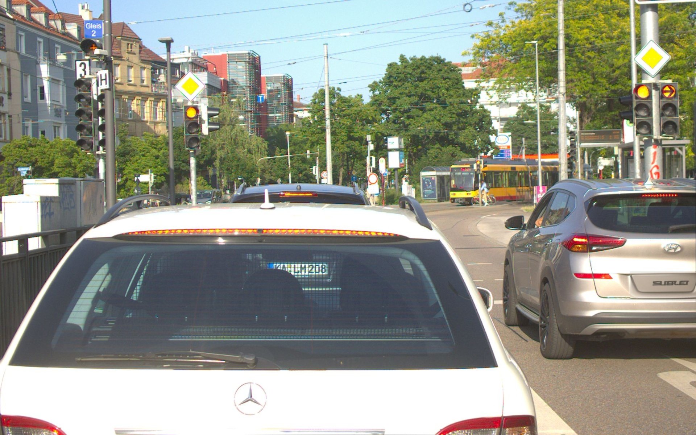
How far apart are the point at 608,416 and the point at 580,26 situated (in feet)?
203

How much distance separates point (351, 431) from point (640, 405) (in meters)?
6.18

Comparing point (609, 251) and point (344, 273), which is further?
point (609, 251)

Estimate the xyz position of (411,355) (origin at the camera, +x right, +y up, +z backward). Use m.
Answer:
(0.18, -0.39, -3.42)

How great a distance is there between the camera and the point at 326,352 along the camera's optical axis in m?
3.60

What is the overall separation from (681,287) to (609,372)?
3.09 ft

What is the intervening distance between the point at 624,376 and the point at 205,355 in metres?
7.67

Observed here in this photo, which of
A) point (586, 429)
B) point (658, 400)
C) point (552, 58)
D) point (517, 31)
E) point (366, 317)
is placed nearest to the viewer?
point (366, 317)

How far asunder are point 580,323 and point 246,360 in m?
7.46

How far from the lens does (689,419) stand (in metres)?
8.48

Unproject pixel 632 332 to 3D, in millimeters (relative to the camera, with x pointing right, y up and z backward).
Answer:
(2406, -990, -10404)

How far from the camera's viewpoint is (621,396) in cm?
948

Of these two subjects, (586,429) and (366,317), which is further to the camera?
(586,429)

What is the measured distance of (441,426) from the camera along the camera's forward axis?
3.34 metres

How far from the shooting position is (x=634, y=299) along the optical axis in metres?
10.4

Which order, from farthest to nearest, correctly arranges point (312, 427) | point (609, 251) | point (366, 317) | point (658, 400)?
point (609, 251), point (658, 400), point (366, 317), point (312, 427)

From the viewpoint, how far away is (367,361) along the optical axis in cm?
349

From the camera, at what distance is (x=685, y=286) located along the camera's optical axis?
10.5 metres

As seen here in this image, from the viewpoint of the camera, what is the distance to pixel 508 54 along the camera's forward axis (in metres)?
70.3

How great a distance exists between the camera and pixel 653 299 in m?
10.4

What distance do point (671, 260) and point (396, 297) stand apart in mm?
7351

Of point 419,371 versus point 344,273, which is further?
point 344,273

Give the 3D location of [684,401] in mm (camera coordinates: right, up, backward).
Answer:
(2487, -1376, -9122)
